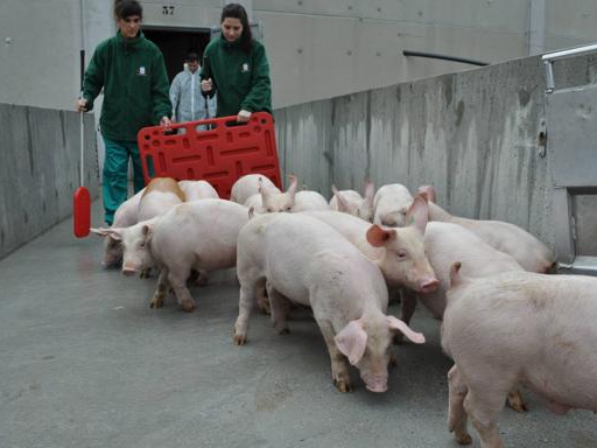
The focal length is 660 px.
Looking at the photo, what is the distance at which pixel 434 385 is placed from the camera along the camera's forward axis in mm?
2866

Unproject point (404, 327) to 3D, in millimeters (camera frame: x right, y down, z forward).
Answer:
(427, 418, 2673)

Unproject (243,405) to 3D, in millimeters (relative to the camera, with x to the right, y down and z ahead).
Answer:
(-227, 743, 2708)

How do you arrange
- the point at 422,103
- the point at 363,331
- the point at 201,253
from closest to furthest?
the point at 363,331 → the point at 201,253 → the point at 422,103

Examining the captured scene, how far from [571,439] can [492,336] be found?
2.21 ft

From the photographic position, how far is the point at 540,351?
77.7 inches

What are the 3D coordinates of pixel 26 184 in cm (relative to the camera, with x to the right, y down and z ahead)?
(-275, -39, 669)

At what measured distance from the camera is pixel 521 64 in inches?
145

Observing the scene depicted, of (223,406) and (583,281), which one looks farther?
(223,406)

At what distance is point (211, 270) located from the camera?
424cm

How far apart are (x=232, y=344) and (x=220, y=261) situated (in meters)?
0.78

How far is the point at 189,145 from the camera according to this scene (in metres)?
5.89

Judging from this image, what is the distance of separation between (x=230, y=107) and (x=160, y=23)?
7.24 metres

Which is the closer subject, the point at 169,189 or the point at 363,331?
the point at 363,331

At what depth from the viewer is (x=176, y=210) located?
418 centimetres

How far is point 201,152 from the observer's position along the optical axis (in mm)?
5927

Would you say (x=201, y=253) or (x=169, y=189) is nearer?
(x=201, y=253)

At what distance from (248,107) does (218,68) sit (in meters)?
0.54

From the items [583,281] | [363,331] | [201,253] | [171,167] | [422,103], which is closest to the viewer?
[583,281]

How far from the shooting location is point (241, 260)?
363cm

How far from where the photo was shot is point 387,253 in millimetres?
3160

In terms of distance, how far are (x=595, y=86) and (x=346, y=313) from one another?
146 cm

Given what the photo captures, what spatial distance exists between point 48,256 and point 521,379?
495 centimetres
